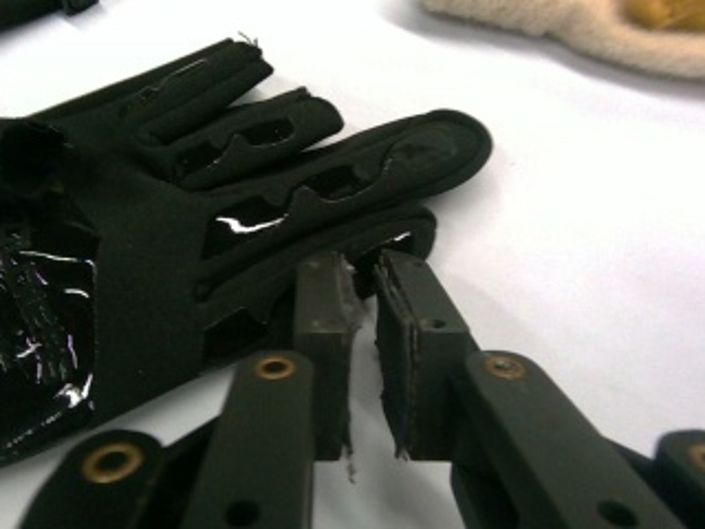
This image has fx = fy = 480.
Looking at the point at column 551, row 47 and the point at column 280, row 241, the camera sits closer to the point at column 280, row 241.
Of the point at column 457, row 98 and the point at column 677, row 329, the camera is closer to the point at column 677, row 329.
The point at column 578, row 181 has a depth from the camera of 5.5 inches.
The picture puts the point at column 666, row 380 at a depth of 4.4 inches.
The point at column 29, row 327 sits 3.3 inches from the camera.
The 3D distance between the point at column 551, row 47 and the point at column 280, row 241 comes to 5.0 inches.
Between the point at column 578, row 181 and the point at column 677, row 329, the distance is 1.8 inches.
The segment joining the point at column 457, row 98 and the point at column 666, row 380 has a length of 3.8 inches.
